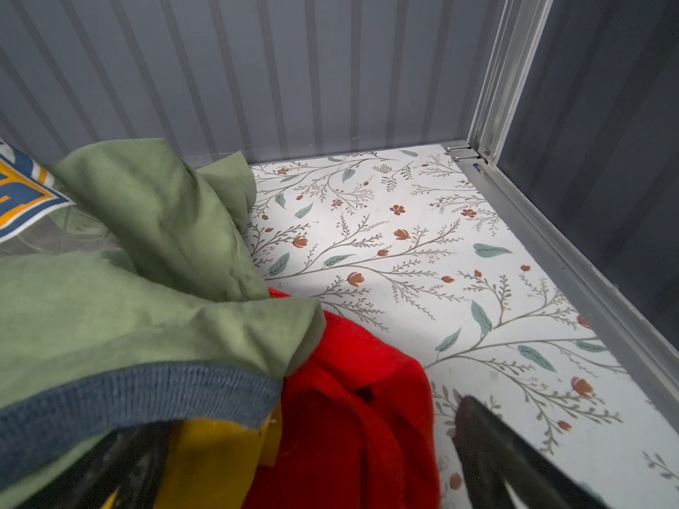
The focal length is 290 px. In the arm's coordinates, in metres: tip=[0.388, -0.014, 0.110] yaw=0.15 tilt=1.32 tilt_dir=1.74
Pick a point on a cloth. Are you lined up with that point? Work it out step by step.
Cloth: at (355, 454)
Where the gripper would land, going straight down: (320, 464)
Error right in the picture ≈ 0.016 m
Error up in the picture ≈ 0.002 m
Picture right, in the arm's axes = (cos(yaw), sin(yaw)) = (cos(0.15), sin(0.15)) = (0.989, 0.149)
Picture up, in the arm's axes = (-sin(yaw), cos(yaw)) = (-0.149, 0.989)
Move = error right × picture right + error up × picture up = 0.016 × (0.989, 0.149) + 0.002 × (-0.149, 0.989) = (0.016, 0.004) m
Target = tip + move = (0.388, -0.014) + (0.016, 0.004) = (0.404, -0.010) m
Length of the move = √(0.016² + 0.004²) = 0.016 m
Lined up (within 0.02 m)? 0.016 < 0.02, so yes
